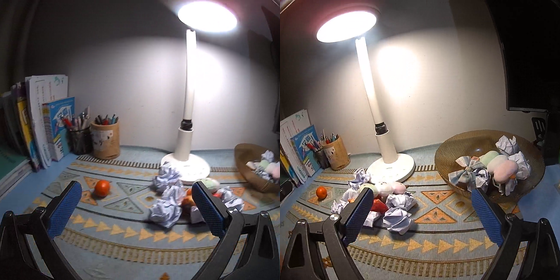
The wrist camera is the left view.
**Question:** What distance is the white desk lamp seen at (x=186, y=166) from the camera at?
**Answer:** roughly 0.377m

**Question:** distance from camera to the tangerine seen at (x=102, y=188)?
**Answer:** roughly 0.267m

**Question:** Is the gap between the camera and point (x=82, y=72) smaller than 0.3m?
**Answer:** no

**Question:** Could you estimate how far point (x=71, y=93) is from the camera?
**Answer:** roughly 0.462m

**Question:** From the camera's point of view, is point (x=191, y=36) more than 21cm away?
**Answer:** yes

